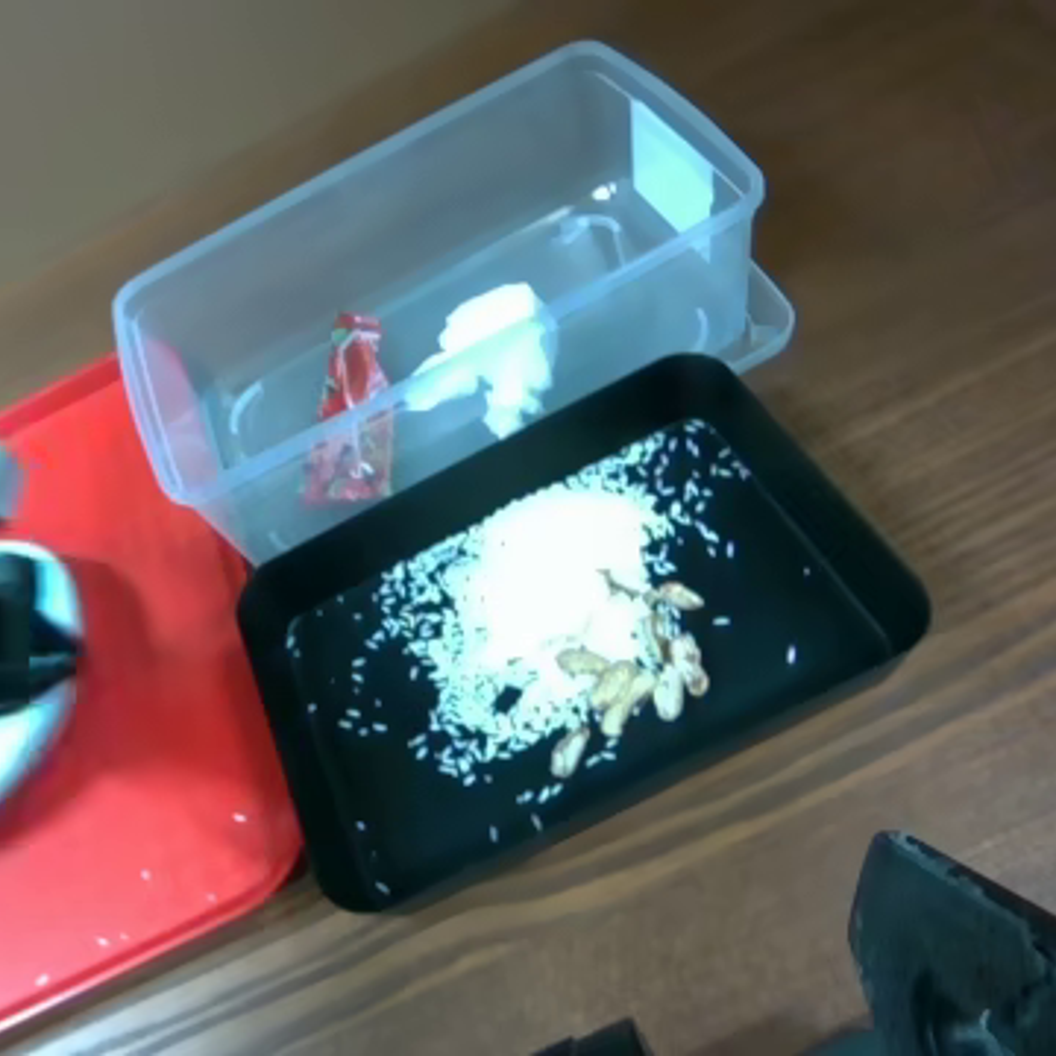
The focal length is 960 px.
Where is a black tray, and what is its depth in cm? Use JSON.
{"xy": [846, 599], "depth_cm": 41.1}
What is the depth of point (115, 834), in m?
0.466
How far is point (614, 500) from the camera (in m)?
0.476
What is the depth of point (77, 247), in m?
0.781
